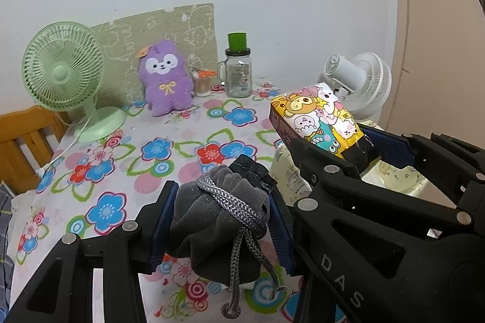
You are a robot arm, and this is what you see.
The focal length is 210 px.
Input: If you stuck a marker halfway between the dark grey drawstring pouch and the green fan, which side of the marker would the dark grey drawstring pouch be on, right or left?
Output: right
Input: Suppose we store range-from-camera for the dark grey drawstring pouch and the green fan. Which gets the minimum of the two ranges, the green fan or the dark grey drawstring pouch?
Output: the dark grey drawstring pouch
Input: A person stands across from the camera looking straight at it. To that person, is the green fan on the left or right side of the purple plush toy?
Output: right
